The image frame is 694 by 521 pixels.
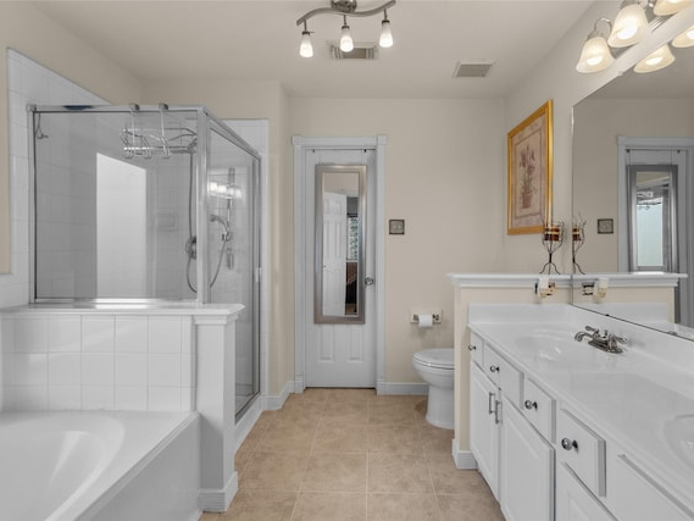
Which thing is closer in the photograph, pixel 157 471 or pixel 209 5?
pixel 157 471

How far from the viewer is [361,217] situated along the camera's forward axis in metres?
3.48

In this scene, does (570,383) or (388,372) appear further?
(388,372)

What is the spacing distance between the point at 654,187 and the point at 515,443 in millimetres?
1141

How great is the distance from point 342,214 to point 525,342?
2.06 metres

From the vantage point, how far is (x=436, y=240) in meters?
3.35

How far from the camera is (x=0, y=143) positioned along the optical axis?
76.6 inches

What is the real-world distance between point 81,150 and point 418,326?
2644 millimetres

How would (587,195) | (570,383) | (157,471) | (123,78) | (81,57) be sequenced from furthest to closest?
1. (123,78)
2. (81,57)
3. (587,195)
4. (157,471)
5. (570,383)

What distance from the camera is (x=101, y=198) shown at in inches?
85.2

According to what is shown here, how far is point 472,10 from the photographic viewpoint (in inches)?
82.7

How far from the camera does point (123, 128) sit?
214cm

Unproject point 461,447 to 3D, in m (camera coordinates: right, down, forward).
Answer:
(0.65, 1.06, 2.19)

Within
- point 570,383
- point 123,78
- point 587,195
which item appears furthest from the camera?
point 123,78

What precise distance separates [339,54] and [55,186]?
6.08 ft

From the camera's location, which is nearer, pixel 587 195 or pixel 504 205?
pixel 587 195

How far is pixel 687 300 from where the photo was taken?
1.36 m

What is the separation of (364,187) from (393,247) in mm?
598

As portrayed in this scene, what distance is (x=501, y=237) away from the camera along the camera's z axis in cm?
330

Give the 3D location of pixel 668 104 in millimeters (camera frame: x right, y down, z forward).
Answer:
(1208, -585, 1417)

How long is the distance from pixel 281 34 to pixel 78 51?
4.07 ft

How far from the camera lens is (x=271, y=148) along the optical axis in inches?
122

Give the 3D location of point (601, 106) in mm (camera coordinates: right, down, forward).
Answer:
(1215, -731, 1813)
